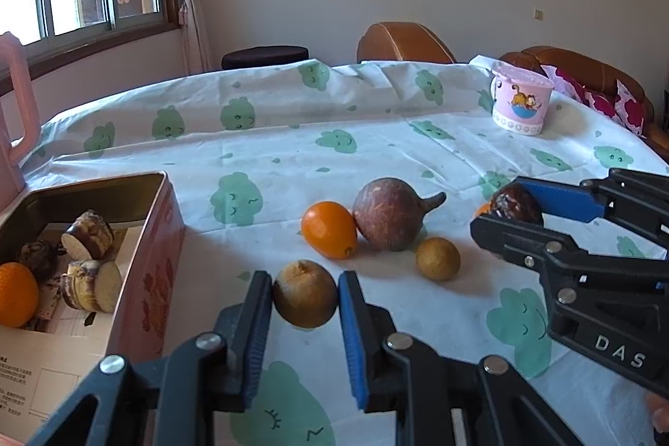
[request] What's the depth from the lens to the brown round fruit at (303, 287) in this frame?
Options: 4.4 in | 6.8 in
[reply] 4.4 in
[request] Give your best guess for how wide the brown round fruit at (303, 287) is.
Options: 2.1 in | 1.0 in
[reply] 1.0 in
